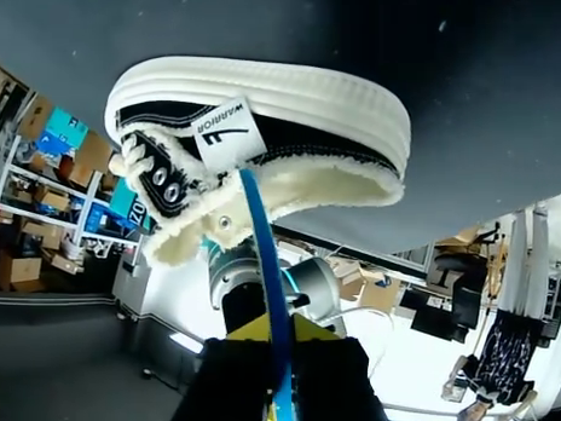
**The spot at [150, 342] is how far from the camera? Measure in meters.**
Roughly 3.379 m from the viewpoint.

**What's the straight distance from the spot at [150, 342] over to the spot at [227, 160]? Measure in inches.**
Roughly 175.3 in in a straight line.

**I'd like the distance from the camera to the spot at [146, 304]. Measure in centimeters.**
Looks like 368.5 cm.

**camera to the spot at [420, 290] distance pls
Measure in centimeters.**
It's 265.0 cm away.

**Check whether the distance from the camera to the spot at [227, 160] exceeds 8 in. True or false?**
false

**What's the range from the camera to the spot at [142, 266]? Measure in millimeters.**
Roughly 3720 mm from the viewpoint.

